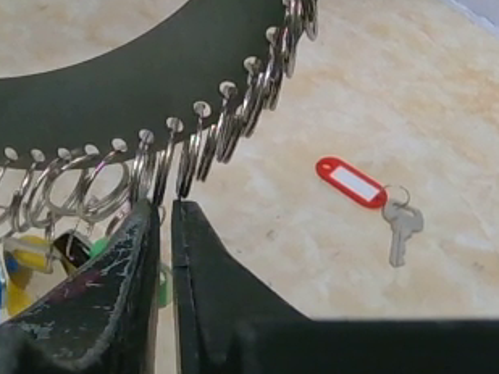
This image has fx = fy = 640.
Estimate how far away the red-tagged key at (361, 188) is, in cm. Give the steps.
True span ≈ 4.8 cm
Opposite edges: (318, 162), (385, 203)
Span in pixels = √((385 - 318)² + (203 - 162)²) = 79 px
Depth = focal length × true span / span in pixels = 640 × 4.8 / 79 = 38.9 cm
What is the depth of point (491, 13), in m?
0.61
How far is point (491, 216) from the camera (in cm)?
39.7
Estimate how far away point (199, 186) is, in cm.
37.3
